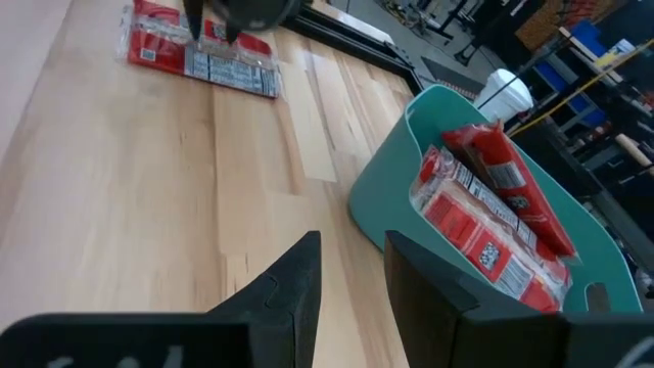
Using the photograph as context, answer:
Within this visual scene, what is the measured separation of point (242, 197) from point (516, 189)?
25.5 cm

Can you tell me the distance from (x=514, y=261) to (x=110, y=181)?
338 millimetres

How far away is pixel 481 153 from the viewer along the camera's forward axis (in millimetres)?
314

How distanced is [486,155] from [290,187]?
191 millimetres

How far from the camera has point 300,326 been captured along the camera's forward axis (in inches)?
2.48

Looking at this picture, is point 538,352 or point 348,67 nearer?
point 538,352

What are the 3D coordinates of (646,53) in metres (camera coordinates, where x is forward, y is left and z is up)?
(2.128, -2.081, 0.854)

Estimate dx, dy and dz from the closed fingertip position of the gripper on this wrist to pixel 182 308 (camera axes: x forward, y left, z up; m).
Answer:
(0.109, 0.105, -0.063)

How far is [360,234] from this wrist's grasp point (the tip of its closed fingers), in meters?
0.235

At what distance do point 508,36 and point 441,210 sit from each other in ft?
19.347

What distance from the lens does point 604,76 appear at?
226.8cm

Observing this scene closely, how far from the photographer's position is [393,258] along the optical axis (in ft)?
0.304

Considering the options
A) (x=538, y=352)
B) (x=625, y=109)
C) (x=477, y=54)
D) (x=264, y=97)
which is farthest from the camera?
(x=477, y=54)

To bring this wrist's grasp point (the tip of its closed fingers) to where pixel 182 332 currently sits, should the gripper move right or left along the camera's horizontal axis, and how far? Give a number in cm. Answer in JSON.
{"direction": "left", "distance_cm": 2.5}

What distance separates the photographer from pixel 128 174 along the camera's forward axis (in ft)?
0.818

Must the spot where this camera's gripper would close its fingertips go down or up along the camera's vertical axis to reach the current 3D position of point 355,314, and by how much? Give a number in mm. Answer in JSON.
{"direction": "down", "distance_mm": 92}

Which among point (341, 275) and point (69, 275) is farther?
point (341, 275)

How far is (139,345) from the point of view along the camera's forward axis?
35mm

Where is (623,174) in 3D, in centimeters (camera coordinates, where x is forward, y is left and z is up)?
(213.4, -195.0, 7.4)

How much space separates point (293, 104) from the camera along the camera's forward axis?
416 mm

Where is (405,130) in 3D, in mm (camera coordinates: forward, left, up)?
(267, -65, 45)

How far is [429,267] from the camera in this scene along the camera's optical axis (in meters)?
0.078

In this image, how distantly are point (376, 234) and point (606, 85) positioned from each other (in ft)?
9.255

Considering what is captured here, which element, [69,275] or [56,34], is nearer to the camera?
[69,275]

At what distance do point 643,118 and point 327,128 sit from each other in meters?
2.738

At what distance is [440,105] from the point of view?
388 mm

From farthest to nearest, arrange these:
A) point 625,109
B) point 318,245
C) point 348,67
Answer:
point 625,109, point 348,67, point 318,245
